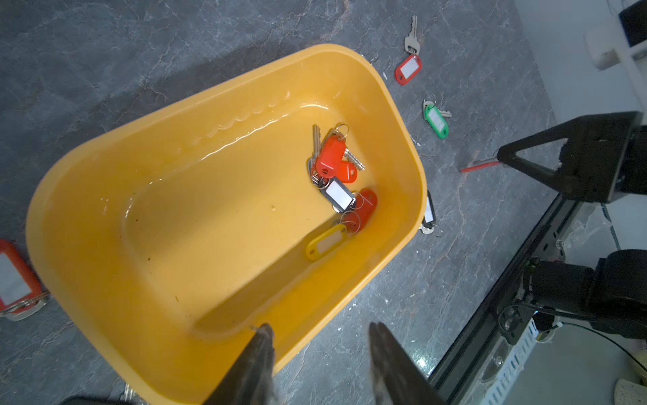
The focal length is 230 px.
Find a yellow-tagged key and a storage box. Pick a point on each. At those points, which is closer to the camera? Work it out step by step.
Yellow-tagged key: at (326, 242), depth: about 22.7 cm
Storage box: at (87, 210), depth: about 13.3 cm
Depths: 13.3 < 22.7
Closer to the camera: storage box
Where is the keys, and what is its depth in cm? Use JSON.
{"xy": [331, 157], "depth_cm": 22.8}
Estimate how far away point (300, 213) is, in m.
0.223
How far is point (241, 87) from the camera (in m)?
0.149
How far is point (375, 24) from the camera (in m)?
0.276
